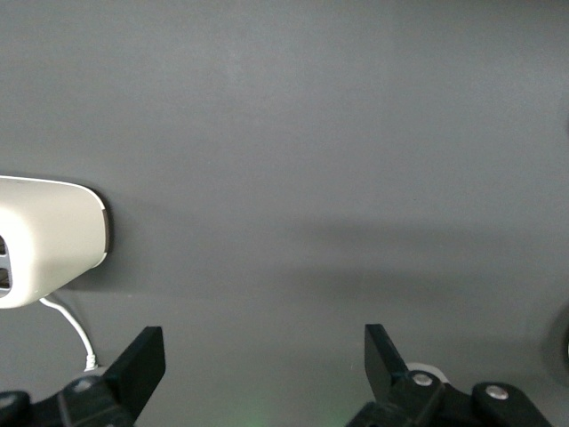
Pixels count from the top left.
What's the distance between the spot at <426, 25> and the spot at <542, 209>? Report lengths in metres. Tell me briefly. ~0.313 m
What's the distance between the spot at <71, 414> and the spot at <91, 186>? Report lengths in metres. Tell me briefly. ~0.506 m
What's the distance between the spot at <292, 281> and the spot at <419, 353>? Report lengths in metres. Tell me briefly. ~0.244 m
